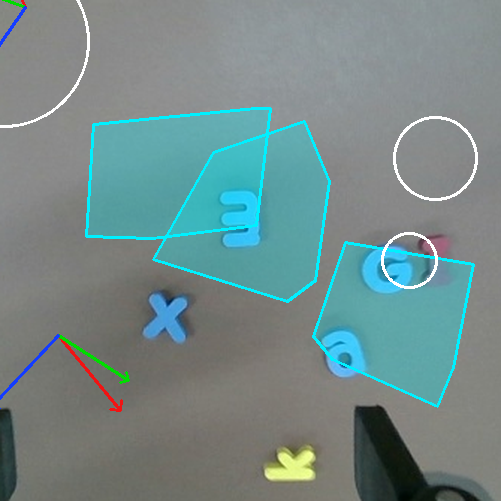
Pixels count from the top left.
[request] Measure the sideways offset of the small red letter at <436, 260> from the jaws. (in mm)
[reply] I'd say 155mm right.
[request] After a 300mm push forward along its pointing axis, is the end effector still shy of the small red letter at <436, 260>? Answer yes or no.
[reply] No
